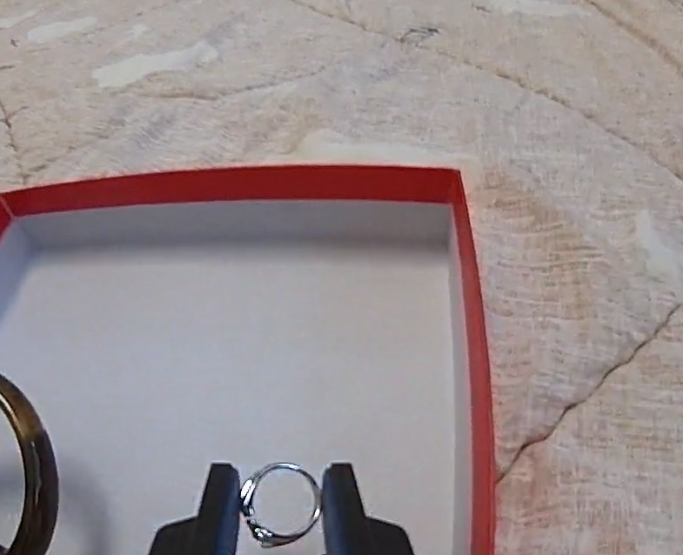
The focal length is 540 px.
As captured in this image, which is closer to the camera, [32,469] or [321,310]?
[32,469]

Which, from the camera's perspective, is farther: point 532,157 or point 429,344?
point 532,157

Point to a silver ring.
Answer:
(279, 504)

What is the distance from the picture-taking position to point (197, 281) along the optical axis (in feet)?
0.71

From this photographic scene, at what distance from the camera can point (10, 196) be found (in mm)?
213

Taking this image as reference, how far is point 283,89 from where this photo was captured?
34.6 centimetres

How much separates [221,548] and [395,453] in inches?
3.59

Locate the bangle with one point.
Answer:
(31, 440)

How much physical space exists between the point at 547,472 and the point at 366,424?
0.06 metres

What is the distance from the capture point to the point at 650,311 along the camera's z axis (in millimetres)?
187

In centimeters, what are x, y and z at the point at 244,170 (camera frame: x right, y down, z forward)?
(-3.7, -4.2, 20.3)

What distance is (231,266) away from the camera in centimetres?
22.0

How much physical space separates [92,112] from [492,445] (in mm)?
361

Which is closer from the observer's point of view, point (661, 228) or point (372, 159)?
point (661, 228)

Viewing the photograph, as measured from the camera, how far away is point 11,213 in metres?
0.22

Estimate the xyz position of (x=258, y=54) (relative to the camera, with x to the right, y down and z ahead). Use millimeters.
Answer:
(-61, -179, 396)

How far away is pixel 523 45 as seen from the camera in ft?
1.22

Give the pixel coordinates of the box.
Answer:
(477, 310)

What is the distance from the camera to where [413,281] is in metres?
0.21

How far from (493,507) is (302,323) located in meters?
0.11
